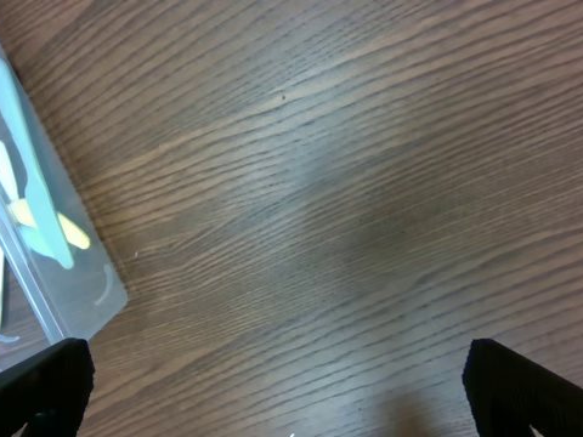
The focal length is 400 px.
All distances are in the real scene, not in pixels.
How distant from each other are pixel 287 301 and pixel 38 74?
0.267 m

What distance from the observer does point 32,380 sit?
72 millimetres

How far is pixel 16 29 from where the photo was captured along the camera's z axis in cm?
29.6

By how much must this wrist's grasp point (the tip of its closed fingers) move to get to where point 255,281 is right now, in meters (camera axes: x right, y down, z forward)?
(-0.024, 0.015, 0.214)

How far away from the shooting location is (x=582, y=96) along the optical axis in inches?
10.23

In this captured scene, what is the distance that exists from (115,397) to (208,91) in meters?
0.278

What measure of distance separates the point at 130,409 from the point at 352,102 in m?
0.322

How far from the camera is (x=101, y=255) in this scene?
1.026ft

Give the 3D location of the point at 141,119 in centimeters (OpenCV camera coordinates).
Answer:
(-11.6, -7.6, 29.7)

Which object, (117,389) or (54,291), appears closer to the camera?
(54,291)

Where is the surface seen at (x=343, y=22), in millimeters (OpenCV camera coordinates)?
(35, -134, 268)

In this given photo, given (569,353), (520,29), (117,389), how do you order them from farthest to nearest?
1. (117,389)
2. (569,353)
3. (520,29)

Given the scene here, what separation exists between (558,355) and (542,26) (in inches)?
8.90

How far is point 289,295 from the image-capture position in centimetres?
30.7

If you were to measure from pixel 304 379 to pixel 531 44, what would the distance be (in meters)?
0.288

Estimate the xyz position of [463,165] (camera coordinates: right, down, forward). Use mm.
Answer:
(118, -36, 276)

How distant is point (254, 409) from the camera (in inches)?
12.97

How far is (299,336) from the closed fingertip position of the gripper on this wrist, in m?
0.226

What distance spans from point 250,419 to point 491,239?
23.9 cm

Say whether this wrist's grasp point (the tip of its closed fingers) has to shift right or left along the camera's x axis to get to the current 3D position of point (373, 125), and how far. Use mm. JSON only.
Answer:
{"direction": "right", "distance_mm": 62}

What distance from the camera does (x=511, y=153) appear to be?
271mm

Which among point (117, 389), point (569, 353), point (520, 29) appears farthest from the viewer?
point (117, 389)

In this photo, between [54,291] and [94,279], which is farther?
[94,279]

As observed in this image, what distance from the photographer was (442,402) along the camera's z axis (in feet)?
1.010

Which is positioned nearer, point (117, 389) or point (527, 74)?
point (527, 74)

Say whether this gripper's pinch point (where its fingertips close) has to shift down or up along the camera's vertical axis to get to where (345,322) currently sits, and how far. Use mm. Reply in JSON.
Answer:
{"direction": "down", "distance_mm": 45}

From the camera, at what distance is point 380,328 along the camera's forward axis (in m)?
0.303
